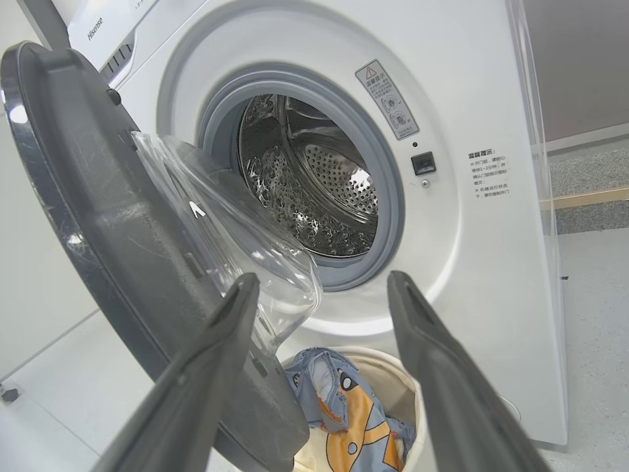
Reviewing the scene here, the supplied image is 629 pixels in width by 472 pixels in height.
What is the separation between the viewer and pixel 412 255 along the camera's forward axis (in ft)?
1.355

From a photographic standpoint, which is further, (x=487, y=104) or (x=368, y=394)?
(x=368, y=394)

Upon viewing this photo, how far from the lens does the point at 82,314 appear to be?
1847 millimetres

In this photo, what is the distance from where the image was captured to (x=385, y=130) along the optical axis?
1.129 ft

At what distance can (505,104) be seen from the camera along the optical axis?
263 millimetres

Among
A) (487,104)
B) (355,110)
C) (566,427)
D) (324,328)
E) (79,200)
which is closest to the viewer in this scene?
(79,200)

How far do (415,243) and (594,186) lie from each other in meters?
0.741

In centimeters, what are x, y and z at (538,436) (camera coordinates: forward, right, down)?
(44.4, 32.3, 29.0)

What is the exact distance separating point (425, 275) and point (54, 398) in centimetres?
159.6

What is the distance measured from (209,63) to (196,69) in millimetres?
26

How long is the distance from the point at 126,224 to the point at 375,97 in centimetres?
26.7

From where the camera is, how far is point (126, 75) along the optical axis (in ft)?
1.591

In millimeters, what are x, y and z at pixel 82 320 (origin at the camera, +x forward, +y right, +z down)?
(1837, -1322, 485)

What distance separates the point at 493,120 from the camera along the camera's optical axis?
0.898 feet

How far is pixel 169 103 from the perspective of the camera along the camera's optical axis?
0.479 metres

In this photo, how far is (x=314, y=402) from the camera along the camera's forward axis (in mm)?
447

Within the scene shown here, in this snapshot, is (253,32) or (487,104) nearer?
(487,104)

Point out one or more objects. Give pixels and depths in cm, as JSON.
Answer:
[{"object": "drum", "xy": [312, 183], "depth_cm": 83.4}, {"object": "clothes", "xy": [338, 406], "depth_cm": 42.9}]
